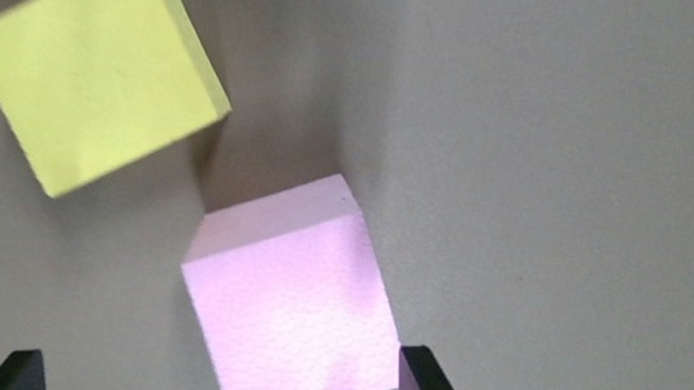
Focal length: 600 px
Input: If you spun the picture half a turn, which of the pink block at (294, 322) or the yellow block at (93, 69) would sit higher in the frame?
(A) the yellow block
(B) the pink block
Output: (B) the pink block
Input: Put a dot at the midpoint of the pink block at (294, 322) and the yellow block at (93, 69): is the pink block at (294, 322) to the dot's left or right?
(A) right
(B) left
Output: (A) right
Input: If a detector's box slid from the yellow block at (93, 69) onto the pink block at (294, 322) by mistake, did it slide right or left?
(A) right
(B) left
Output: (A) right
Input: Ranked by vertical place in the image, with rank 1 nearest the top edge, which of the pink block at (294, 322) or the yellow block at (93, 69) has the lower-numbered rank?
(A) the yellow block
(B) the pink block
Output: (A) the yellow block
